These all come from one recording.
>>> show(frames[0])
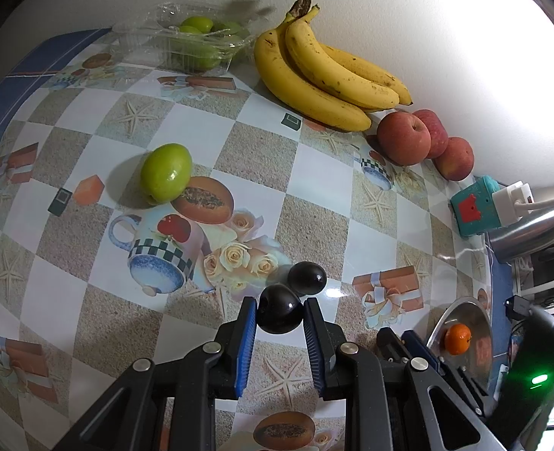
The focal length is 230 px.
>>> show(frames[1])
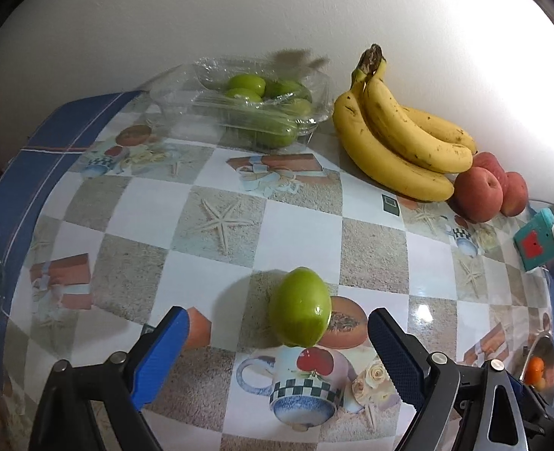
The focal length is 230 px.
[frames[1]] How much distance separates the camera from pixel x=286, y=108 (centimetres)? 20.9
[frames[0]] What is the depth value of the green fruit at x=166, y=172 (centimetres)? 14.5
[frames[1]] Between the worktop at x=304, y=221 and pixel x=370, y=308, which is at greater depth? worktop at x=304, y=221
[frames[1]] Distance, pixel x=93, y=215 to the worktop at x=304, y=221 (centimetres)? 19.5
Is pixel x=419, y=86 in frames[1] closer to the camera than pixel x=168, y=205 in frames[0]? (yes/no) No.
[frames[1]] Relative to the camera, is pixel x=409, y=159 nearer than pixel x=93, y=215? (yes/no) No.
